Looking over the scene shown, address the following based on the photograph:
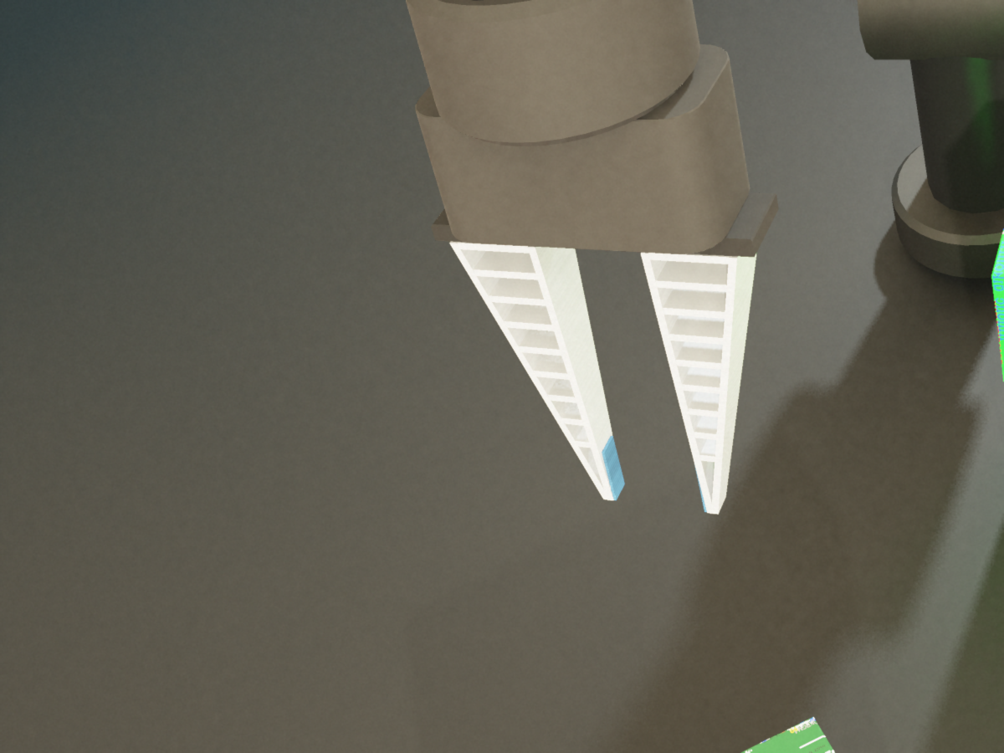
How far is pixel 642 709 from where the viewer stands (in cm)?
80.4

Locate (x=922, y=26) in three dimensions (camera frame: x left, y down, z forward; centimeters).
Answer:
(-21.7, -18.1, 81.5)

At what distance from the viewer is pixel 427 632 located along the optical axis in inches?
34.52

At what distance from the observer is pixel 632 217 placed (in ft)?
1.40

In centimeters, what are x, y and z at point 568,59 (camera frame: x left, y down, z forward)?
(-1.6, -7.8, 38.8)

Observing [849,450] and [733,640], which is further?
[849,450]

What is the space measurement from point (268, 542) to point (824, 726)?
36.1 cm

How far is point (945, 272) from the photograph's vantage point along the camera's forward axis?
93.0 centimetres

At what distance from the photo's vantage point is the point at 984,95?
84.9cm

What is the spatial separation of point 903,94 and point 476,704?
50.7cm

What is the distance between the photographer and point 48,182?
129.7cm

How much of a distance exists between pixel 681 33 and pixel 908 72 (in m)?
0.71

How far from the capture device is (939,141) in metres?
0.89

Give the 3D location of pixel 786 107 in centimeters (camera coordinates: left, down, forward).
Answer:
(-19.4, -18.4, 108.0)

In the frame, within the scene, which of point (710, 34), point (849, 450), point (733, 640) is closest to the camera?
point (733, 640)

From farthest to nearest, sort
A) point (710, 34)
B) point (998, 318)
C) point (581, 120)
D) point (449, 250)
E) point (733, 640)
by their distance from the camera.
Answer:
point (710, 34) > point (449, 250) > point (733, 640) > point (998, 318) > point (581, 120)

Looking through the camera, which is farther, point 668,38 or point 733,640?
point 733,640

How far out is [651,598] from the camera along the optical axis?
84.7cm

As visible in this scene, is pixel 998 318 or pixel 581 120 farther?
pixel 998 318

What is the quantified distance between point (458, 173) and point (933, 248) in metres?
0.55

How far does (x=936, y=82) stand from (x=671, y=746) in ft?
1.25

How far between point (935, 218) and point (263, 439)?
43.9 cm

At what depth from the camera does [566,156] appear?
423 mm
